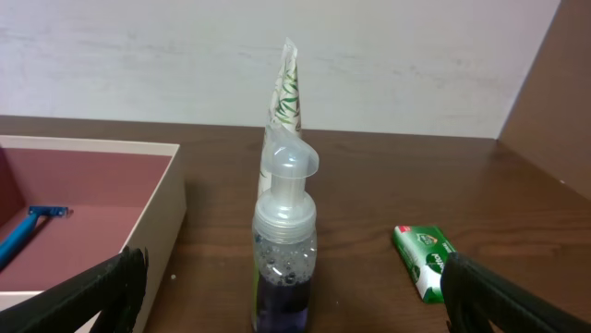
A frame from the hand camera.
Towing the green packet near (423, 245) and the bottle near (283, 221) away from the lens together, is the bottle near (283, 221) the trailing one? -> yes
Excluding the object nearer the left edge of the view, which one remains, the green packet near (423, 245) or the bottle near (283, 221)? -> the green packet
If a photographer sorted just the green packet near (423, 245) and the bottle near (283, 221) into near and far layers, would the green packet near (423, 245) go in the foreground or the background? -> the background
From the camera's view, which side of the green packet near (423, 245) should I push, right or left, to slide it away from the bottle near (283, 221)? -> left
